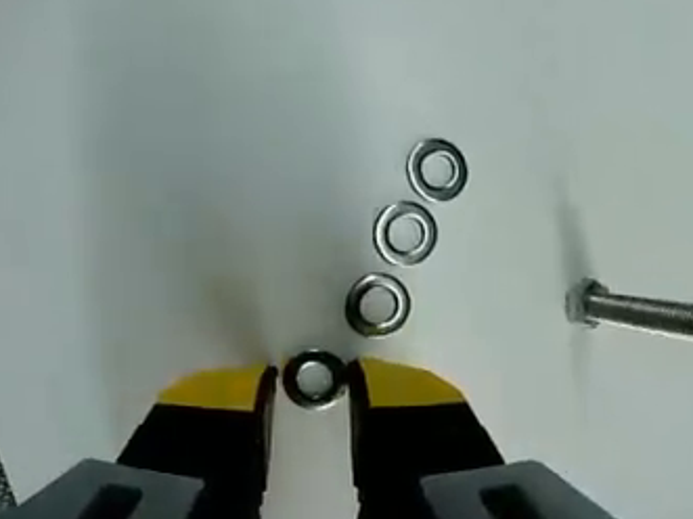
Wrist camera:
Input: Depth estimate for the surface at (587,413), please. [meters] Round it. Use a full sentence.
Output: The depth of the surface at (587,413) is 0.15m.
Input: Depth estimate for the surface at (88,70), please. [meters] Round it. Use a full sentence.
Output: The depth of the surface at (88,70) is 0.12m.
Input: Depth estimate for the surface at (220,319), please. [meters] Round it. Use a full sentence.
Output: The depth of the surface at (220,319) is 0.13m.
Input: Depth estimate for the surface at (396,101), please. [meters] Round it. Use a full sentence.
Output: The depth of the surface at (396,101) is 0.13m.
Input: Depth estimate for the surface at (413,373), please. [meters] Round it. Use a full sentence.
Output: The depth of the surface at (413,373) is 0.11m.
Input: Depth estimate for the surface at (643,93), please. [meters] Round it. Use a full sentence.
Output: The depth of the surface at (643,93) is 0.15m.
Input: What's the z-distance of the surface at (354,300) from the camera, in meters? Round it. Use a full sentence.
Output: The distance between the lens and the surface at (354,300) is 0.13m.
